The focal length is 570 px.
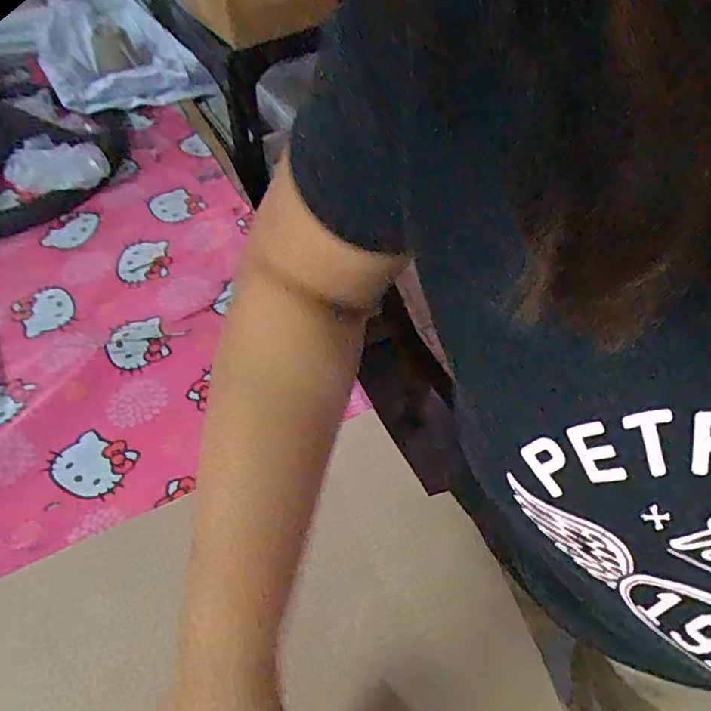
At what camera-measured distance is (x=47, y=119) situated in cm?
94.0

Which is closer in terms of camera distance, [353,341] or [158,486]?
[353,341]

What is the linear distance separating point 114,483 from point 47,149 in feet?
1.622

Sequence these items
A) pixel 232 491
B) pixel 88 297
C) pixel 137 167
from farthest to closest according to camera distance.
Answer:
1. pixel 137 167
2. pixel 88 297
3. pixel 232 491

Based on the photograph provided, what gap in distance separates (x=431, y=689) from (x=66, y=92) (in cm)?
100.2

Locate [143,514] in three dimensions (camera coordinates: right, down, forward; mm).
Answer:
(-212, 160, 578)

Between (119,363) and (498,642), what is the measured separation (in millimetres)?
515

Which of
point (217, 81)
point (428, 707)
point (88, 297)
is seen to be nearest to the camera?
point (428, 707)

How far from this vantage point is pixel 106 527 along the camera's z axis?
1.893ft

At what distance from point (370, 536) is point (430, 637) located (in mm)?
109

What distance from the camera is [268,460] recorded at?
1.077 feet

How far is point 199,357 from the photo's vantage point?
0.699m

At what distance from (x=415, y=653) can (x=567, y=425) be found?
1.357 ft

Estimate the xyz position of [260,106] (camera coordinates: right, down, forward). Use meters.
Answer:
(-0.157, -0.412, 0.966)

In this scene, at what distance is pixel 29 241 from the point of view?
82.1cm

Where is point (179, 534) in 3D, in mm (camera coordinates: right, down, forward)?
(-168, 172, 552)

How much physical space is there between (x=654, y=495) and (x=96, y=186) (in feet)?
2.871

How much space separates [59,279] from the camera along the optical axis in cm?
78.2

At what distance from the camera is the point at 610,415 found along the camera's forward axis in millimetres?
203

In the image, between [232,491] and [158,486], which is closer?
[232,491]

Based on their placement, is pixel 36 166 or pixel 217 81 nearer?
pixel 36 166

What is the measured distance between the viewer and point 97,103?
971 millimetres

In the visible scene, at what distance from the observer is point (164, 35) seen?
1.031m
